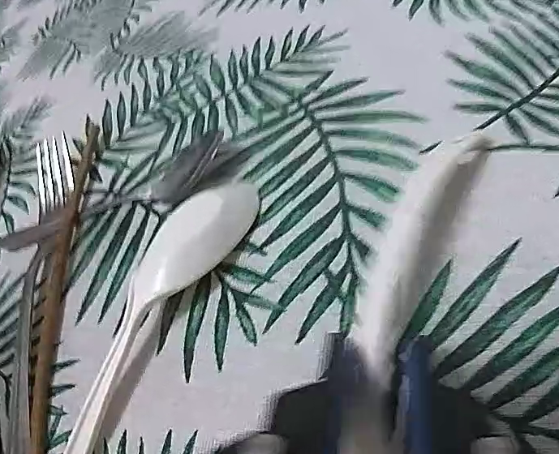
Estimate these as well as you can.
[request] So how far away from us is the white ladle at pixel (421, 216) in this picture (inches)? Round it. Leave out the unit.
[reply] 6
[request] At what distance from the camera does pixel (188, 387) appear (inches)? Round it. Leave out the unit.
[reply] 6
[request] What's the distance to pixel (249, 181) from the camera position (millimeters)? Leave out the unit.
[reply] 200
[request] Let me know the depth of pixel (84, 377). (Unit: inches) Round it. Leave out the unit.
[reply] 7
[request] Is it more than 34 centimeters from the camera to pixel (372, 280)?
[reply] Nope
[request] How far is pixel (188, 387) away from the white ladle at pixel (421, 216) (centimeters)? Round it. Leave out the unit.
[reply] 9
